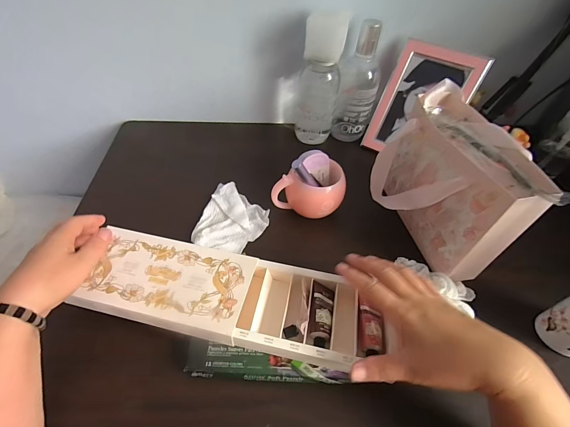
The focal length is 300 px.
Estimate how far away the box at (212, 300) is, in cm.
35.3
